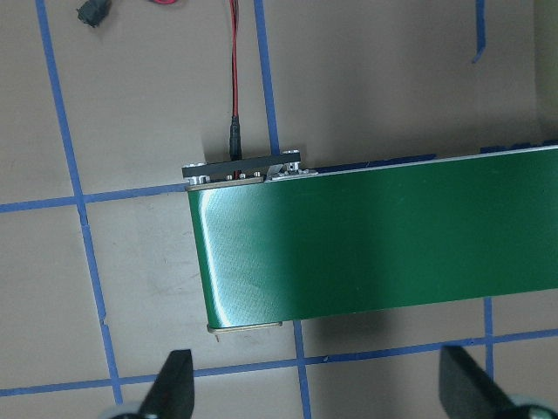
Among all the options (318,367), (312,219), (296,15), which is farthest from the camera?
(318,367)

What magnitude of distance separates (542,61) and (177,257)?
0.482 m

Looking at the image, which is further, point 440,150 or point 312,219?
point 440,150

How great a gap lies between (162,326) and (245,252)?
177 mm

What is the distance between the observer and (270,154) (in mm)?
473

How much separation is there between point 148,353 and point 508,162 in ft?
1.547

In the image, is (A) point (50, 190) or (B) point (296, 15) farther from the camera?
(A) point (50, 190)

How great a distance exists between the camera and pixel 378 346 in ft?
1.681

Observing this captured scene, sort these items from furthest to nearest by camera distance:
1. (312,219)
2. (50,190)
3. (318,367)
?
(318,367), (50,190), (312,219)

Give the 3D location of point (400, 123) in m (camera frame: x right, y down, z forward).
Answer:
(0.138, -0.101, 0.468)

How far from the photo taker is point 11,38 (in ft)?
1.476

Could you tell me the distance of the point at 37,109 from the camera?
462 mm

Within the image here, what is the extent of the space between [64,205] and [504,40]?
1.782 feet

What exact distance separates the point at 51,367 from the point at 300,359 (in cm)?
31.8

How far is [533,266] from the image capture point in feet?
1.384

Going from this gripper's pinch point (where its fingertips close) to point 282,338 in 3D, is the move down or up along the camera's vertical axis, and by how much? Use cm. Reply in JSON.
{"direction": "down", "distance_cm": 10.3}

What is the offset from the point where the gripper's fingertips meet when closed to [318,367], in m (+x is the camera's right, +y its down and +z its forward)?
(0.035, 0.143, 0.357)

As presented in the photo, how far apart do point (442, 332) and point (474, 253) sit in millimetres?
141

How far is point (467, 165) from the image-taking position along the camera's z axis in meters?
0.405

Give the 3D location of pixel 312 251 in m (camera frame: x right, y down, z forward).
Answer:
(0.032, 0.042, 0.417)

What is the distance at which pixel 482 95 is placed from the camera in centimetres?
46.4

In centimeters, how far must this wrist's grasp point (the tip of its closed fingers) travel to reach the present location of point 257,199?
26.0

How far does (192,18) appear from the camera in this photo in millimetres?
448

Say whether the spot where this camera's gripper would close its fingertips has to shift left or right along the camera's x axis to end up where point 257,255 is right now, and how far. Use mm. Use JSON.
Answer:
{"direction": "left", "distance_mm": 37}

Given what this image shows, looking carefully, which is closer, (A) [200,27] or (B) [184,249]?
(A) [200,27]

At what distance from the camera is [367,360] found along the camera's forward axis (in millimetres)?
515

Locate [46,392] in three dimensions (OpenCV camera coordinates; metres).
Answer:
(-0.304, 0.235, 0.522)
